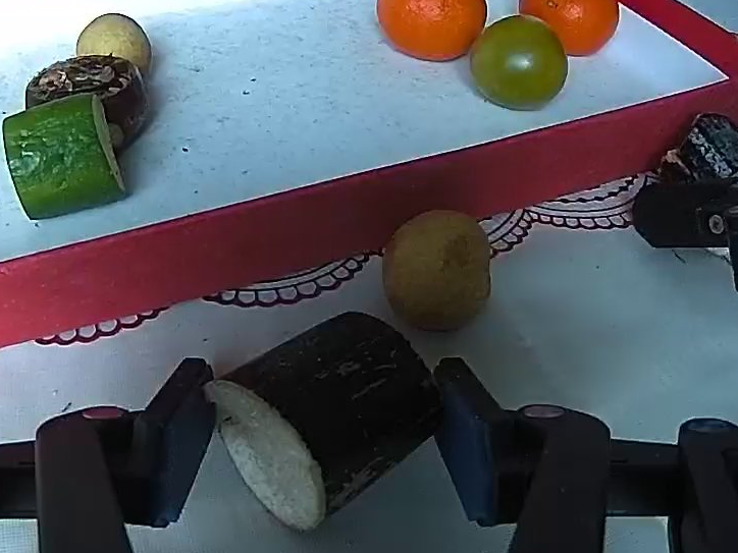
Question: If you slide a sheet of paper down over the printed photo from its top edge, which of the small tan fruit near (433, 263) or the green chunk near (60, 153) gets hidden first?
Answer: the green chunk

Question: A cursor meant for the small tan fruit near (433, 263) was placed on the green chunk by mistake. Which direction, as seen in this photo, corrects it: left or right?
Answer: right

Question: If you cut the photo in half but wanted to keep the green chunk, which half would you keep, left or right?
Answer: left

Question: Turn the image a quarter turn counterclockwise. Which of the small tan fruit near (433, 263) or the green tomato near (519, 60) would then be further right?
Answer: the small tan fruit

Question: Someone sharing the camera's viewpoint is told to glance toward the green tomato near (519, 60). With 12 o'clock straight ahead, should they glance nearer 3 o'clock or 9 o'clock?
Answer: 3 o'clock

